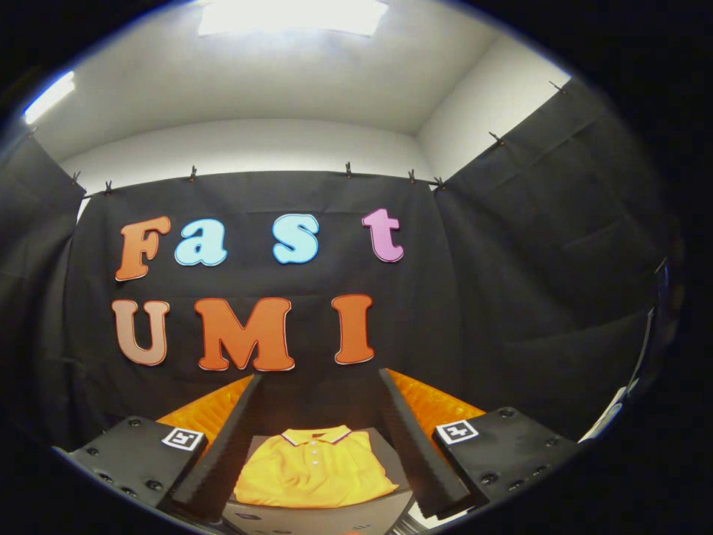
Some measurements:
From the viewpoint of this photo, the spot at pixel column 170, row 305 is seventy-two centimetres away.
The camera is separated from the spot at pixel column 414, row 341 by ninety-two centimetres.
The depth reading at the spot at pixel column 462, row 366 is ninety-three centimetres.
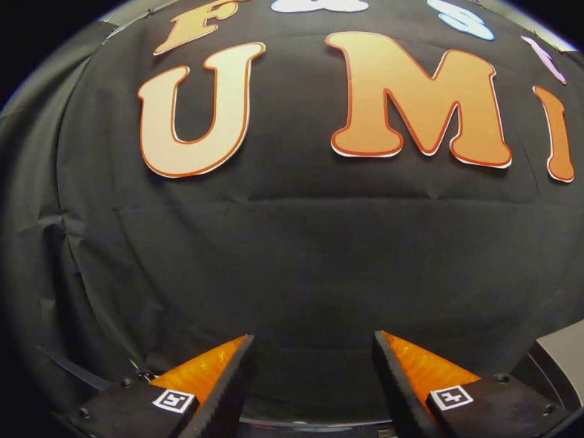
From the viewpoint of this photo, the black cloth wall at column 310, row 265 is forty-six centimetres away.
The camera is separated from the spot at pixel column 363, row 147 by thirty-eight centimetres.
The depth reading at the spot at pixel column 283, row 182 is forty-two centimetres.
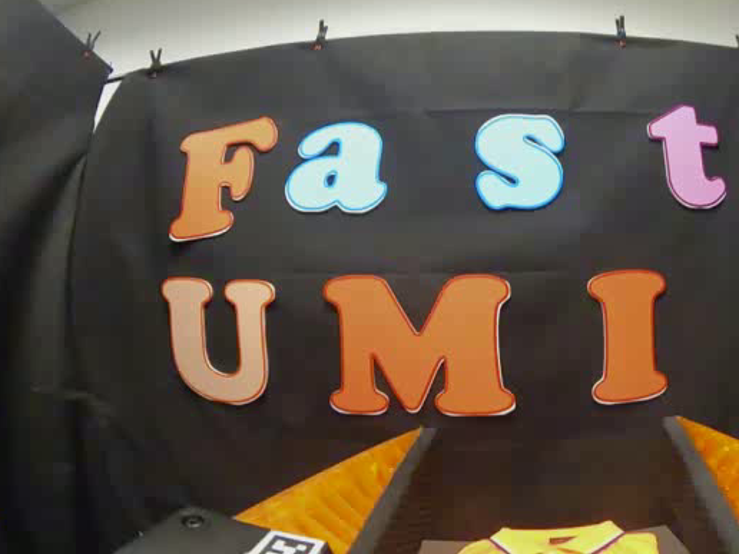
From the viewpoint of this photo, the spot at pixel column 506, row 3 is one hundred forty-nine centimetres away.
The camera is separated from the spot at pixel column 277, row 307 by ninety-eight centimetres.
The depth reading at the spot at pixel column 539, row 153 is ninety-one centimetres.
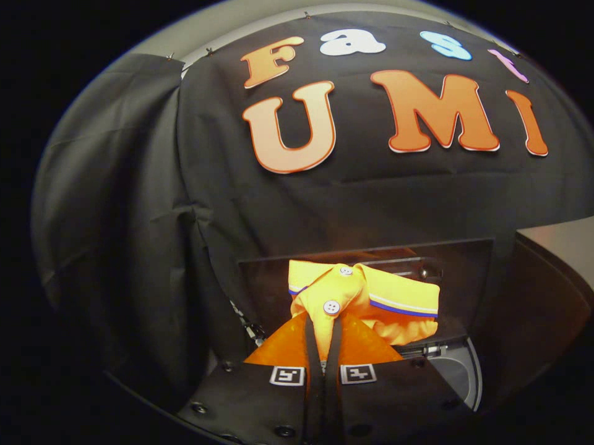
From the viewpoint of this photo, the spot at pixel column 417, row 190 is forty-nine centimetres away.
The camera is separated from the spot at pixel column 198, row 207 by seventy-one centimetres.
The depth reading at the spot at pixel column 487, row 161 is thirty-six centimetres.
